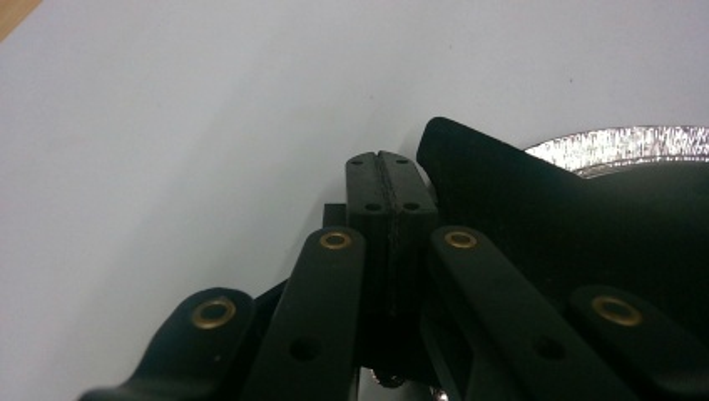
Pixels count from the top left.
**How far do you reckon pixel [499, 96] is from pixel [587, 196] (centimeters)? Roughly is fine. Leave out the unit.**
5

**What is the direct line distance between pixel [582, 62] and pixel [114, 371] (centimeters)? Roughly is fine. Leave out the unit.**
18

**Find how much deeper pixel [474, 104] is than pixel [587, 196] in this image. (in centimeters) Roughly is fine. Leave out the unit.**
3

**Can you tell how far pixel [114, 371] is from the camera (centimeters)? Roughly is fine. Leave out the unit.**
10

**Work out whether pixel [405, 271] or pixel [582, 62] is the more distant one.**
pixel [582, 62]

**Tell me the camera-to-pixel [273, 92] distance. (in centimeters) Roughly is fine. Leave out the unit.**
13

